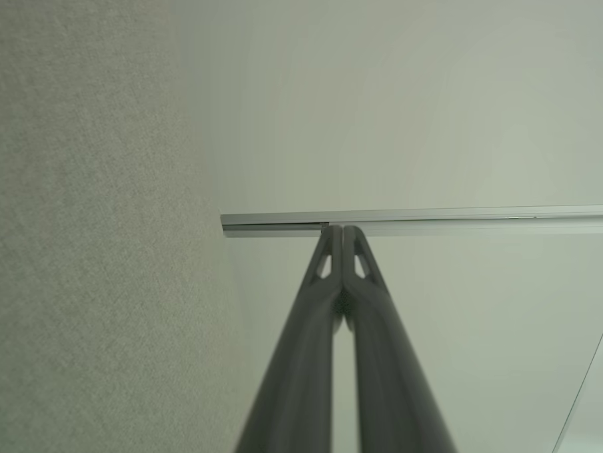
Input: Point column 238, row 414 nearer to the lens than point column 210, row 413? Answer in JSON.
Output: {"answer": false}
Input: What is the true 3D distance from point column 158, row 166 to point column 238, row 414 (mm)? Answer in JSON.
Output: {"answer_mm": 344}
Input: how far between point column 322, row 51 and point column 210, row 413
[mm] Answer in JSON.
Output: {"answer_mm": 586}
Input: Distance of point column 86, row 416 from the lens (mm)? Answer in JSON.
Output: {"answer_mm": 211}
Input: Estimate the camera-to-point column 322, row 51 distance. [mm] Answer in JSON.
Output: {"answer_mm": 590}
